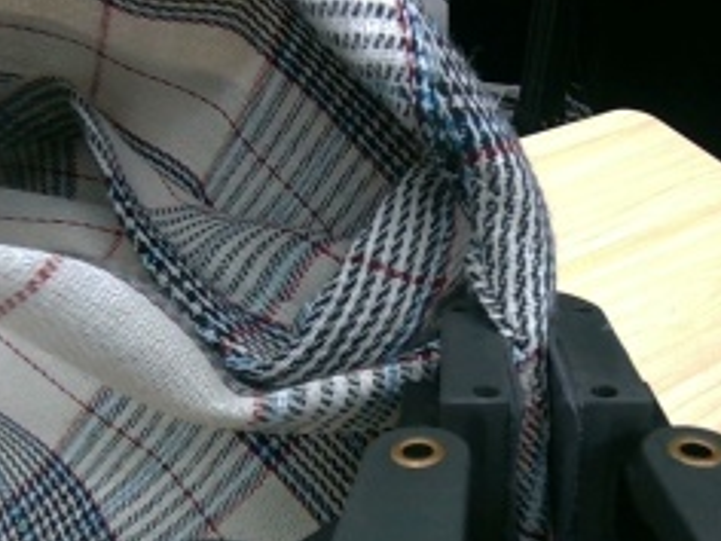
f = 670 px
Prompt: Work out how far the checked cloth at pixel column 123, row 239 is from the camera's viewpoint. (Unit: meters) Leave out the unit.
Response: 0.155

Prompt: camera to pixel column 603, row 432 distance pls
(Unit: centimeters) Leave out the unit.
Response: 7.5

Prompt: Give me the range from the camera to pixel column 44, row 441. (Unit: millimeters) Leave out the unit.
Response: 165

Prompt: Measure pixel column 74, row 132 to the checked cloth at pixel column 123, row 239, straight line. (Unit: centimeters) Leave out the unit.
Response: 2.6

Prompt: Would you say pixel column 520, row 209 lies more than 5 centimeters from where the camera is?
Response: Yes.

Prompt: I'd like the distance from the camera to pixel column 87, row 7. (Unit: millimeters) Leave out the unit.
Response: 123

